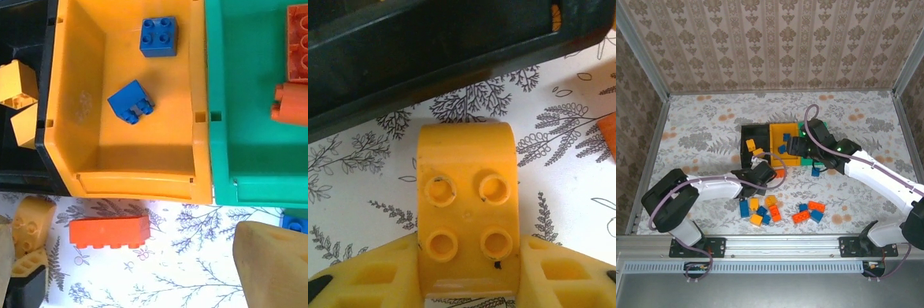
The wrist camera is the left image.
**Question:** The red-orange lego at (x=109, y=231) length? Roughly is fine. Say it as you would aloud.
**Answer:** Seven centimetres.

**Question:** Test: the red-orange lego at (x=109, y=231) width greater than 1 centimetre?
**Answer:** Yes.

**Question:** Which lies at the greater depth: the blue brick at (x=306, y=224) or the red-orange lego at (x=109, y=231)?
**Answer:** The red-orange lego.

**Question:** Which lies at a shorter distance from the camera: the yellow-orange bin at (x=133, y=183) or the held yellow lego at (x=33, y=223)?
**Answer:** The yellow-orange bin.

**Question:** Estimate the distance between the camera and the green bin at (x=243, y=89). Roughly is fine. Say it as you would aloud.
**Answer:** Twenty-six centimetres.

